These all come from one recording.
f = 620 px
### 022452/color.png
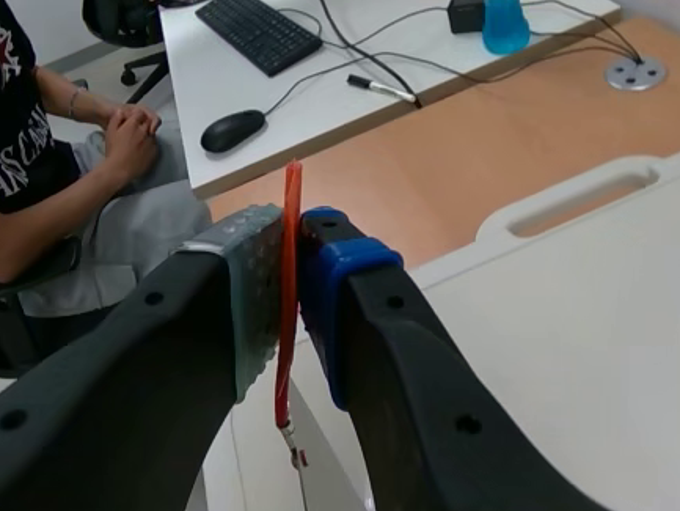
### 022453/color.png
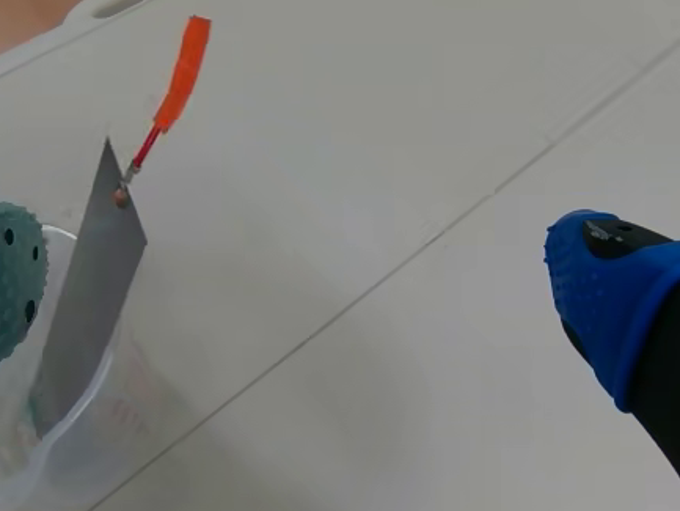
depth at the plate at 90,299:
20 cm
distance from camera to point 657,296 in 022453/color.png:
8 cm
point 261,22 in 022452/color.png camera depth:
113 cm
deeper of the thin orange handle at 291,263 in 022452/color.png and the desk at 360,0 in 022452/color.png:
The desk
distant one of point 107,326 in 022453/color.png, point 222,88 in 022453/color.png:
Point 222,88 in 022453/color.png
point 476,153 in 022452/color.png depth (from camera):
76 cm
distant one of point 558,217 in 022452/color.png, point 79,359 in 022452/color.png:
Point 558,217 in 022452/color.png
